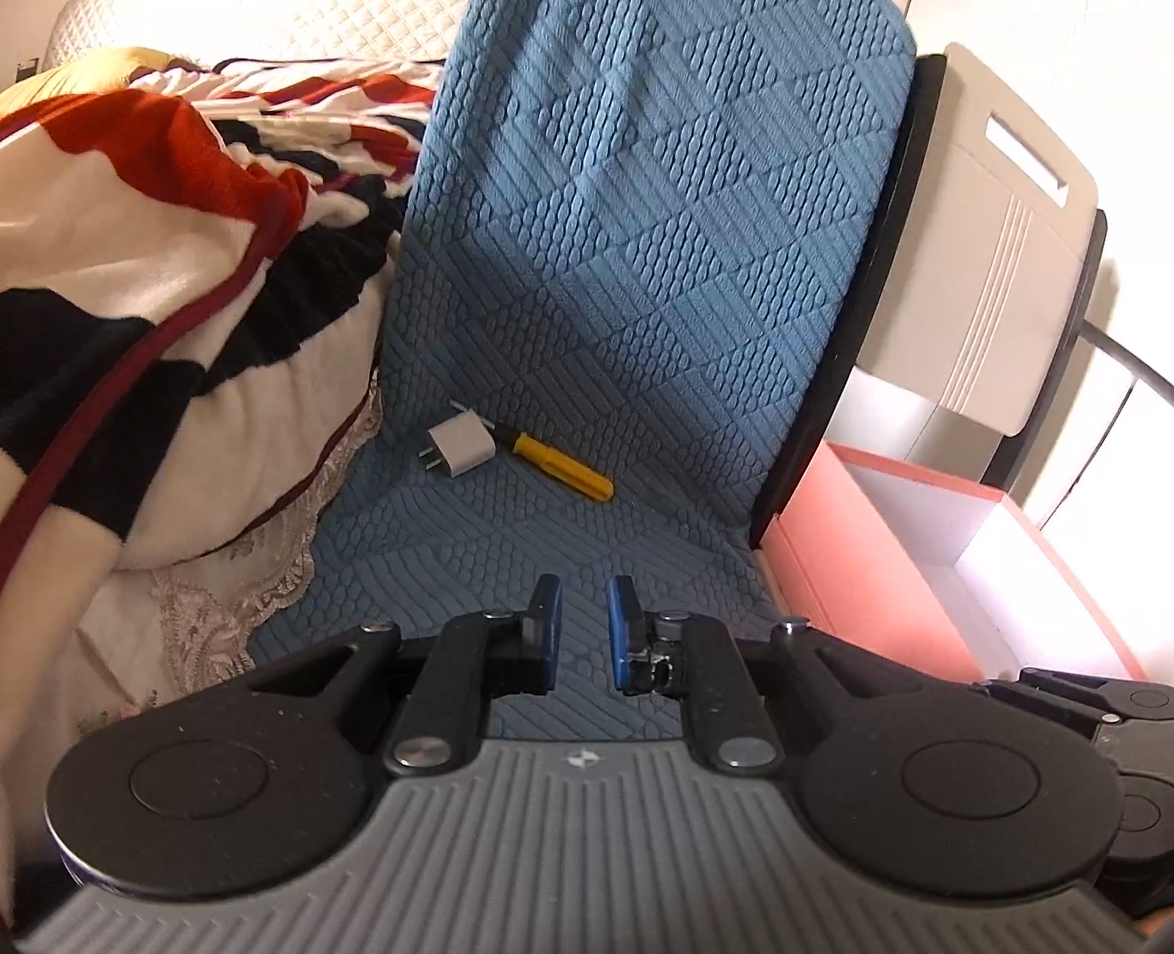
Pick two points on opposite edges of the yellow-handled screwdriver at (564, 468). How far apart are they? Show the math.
Real size ≈ 13.1 cm
Endpoints: (482, 421), (612, 496)
Size in pixels = sqrt((612 - 482)^2 + (496 - 421)^2) = 150 px
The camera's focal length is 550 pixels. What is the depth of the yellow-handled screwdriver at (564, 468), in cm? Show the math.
Depth = focal length * real size / size in pixels = 550 * 13.1 / 150 = 48.0 cm
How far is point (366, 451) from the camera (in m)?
0.430
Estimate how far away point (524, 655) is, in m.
0.092
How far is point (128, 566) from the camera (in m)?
0.149
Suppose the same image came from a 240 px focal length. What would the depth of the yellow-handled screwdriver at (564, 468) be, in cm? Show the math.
Depth = focal length * real size / size in pixels = 240 * 13.1 / 150 = 21.0 cm
